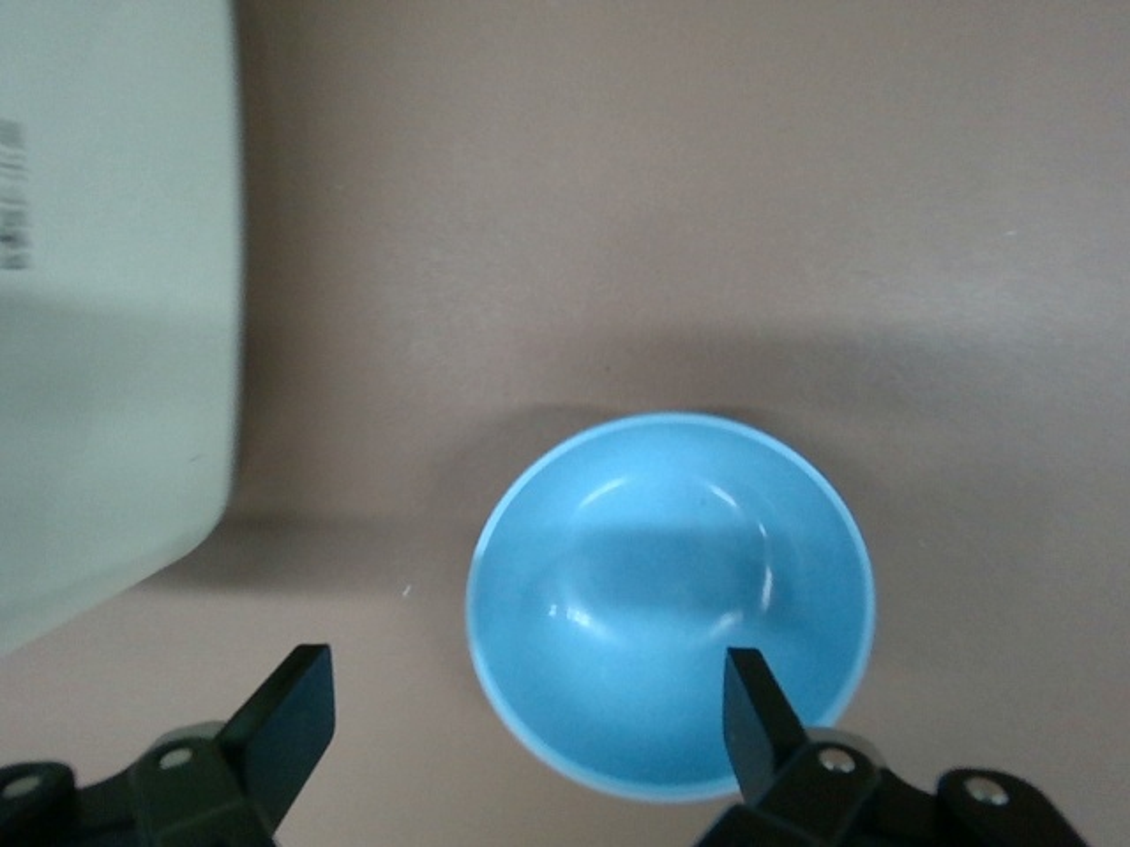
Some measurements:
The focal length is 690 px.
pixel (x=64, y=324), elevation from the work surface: 10.7 centimeters
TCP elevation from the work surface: 11.3 centimeters
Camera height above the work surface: 26.6 centimeters
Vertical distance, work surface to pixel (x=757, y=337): 0.0 centimeters
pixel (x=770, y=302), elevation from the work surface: 0.0 centimeters
